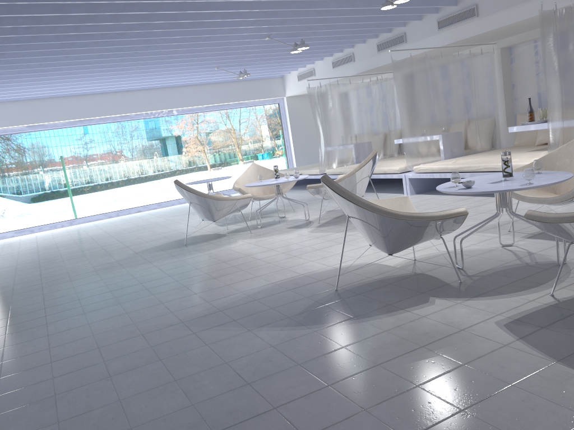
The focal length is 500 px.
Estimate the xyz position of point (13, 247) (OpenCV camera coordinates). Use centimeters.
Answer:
(-434, 51, 787)

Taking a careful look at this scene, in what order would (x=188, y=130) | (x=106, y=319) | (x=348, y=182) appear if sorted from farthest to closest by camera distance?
(x=188, y=130)
(x=348, y=182)
(x=106, y=319)

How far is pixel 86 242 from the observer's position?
719 cm

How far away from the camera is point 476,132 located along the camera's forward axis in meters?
7.45

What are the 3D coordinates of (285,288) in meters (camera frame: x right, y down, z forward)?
(-0.01, 0.51, 3.46)

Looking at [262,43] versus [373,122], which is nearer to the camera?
[262,43]

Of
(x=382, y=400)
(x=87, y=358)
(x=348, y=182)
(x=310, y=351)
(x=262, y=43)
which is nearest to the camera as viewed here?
(x=382, y=400)

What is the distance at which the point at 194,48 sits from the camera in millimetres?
6929

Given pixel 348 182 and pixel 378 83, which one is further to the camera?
pixel 378 83

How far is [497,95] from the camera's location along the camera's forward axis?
7621 mm

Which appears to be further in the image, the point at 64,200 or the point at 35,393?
the point at 64,200

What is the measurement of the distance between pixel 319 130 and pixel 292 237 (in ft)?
13.1

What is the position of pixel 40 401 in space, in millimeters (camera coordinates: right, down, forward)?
(-1133, 857, 2286)

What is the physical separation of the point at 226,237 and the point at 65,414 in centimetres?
373

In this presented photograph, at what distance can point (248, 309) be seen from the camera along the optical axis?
3.12m

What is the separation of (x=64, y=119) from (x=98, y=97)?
77 cm

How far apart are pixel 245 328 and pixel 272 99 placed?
934cm

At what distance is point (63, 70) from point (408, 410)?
7.05m

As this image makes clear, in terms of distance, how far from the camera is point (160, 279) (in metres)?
4.28

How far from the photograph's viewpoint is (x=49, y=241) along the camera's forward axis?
25.8ft

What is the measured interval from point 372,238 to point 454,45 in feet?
17.3

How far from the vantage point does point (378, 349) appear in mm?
2282

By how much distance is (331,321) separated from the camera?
2.72 metres
